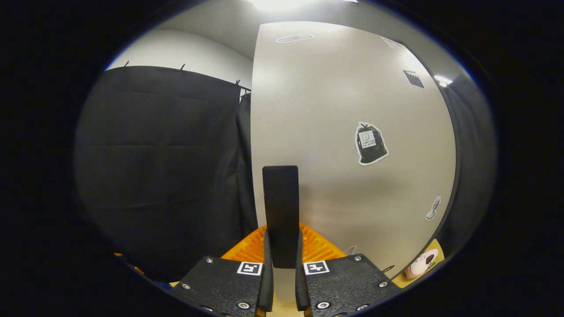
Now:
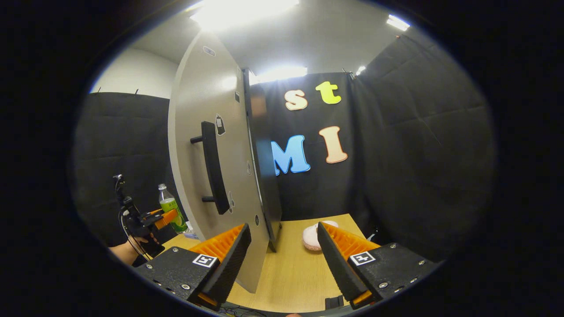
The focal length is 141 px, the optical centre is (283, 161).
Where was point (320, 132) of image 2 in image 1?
hidden
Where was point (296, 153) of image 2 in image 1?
hidden
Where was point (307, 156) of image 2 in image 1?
hidden
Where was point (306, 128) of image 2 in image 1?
hidden
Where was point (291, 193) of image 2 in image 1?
hidden
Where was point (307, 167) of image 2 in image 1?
hidden
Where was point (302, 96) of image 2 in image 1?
hidden
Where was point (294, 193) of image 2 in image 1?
hidden
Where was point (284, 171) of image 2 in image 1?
hidden
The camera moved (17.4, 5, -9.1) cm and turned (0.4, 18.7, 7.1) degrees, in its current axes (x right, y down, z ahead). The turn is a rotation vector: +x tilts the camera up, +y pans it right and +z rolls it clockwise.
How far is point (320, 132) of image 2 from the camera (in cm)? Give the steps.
In image 1: hidden, so can't triangulate
Depth by eye: about 100.7 cm
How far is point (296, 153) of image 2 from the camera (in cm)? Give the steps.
In image 1: hidden, so can't triangulate
Depth by eye: about 101.1 cm
